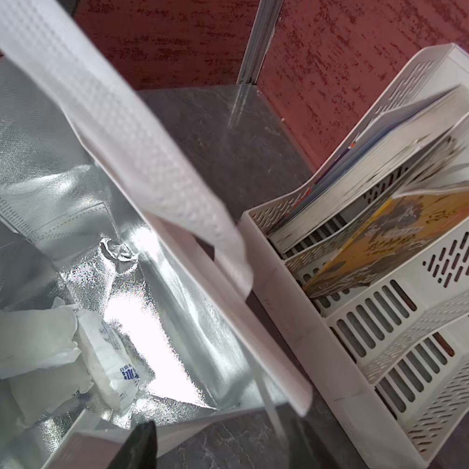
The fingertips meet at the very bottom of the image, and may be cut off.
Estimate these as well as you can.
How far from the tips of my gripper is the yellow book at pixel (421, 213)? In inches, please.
13 in.
